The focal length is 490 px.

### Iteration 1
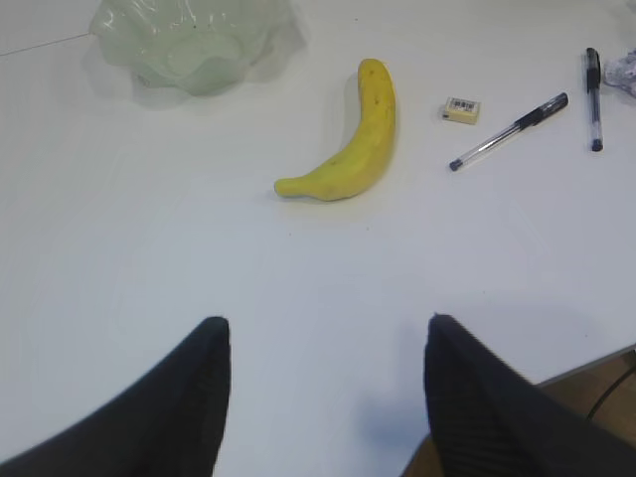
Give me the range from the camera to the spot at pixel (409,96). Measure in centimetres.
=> ~50.9 centimeters

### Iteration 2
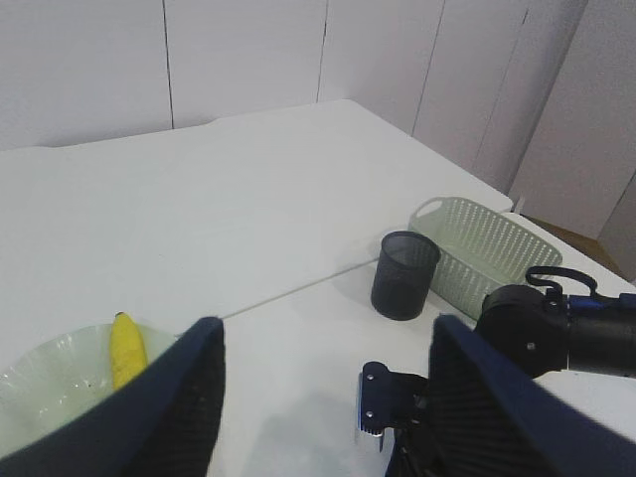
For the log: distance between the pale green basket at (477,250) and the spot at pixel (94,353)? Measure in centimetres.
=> ~60.3 centimeters
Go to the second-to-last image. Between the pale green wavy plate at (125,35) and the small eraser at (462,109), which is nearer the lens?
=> the small eraser
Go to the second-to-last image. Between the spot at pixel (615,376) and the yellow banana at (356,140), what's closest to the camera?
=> the spot at pixel (615,376)
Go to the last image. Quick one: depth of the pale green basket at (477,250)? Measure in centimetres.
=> ~83.8 centimeters
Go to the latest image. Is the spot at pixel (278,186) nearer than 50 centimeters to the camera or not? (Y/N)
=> N
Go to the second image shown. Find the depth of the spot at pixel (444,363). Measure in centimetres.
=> ~10.6 centimeters
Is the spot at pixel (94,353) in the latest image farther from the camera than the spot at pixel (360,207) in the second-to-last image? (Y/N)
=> Y
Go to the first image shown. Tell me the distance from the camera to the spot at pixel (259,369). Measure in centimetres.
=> ~34.7 centimeters
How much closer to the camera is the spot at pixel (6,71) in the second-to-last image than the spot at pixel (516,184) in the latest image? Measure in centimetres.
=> 150.3 centimeters
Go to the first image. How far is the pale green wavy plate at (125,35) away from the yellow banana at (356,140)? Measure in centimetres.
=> ~34.5 centimeters
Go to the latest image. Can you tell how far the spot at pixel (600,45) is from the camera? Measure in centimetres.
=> ~166.3 centimeters
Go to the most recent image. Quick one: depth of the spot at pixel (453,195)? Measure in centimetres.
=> ~101.4 centimeters
